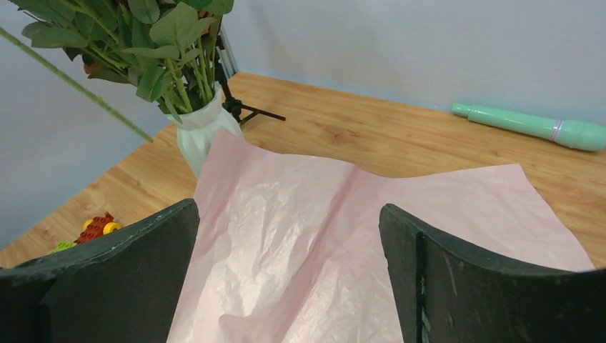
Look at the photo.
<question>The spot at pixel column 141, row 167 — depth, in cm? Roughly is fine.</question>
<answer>67 cm</answer>
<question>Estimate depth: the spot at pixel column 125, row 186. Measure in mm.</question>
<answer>640 mm</answer>
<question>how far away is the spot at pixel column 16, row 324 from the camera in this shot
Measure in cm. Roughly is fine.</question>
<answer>6 cm</answer>
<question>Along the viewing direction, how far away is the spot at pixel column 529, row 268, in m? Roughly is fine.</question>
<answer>0.07 m</answer>
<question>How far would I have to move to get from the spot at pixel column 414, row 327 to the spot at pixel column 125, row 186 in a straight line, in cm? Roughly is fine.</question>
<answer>67 cm</answer>
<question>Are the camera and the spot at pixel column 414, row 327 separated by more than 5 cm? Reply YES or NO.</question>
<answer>YES</answer>
